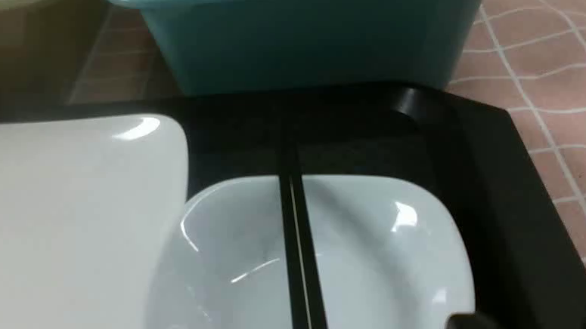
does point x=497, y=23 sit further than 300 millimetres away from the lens yep
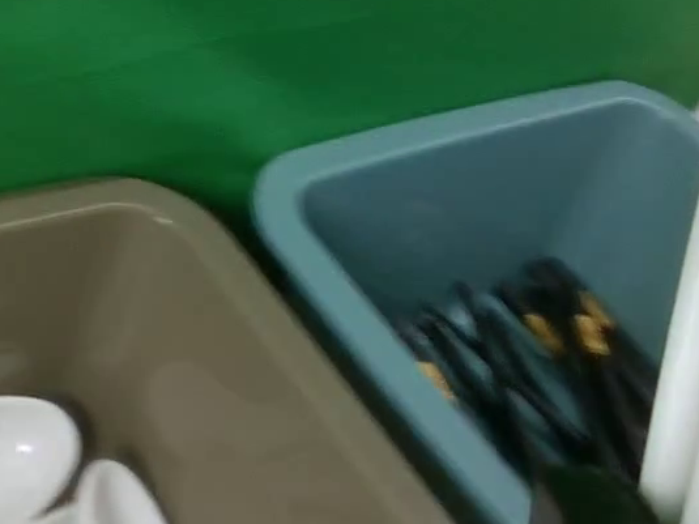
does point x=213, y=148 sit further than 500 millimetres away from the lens nope
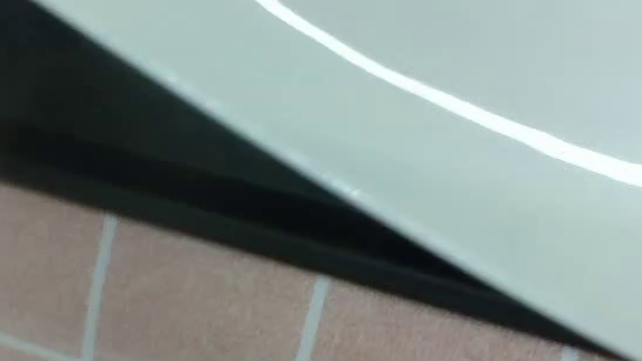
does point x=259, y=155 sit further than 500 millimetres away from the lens nope
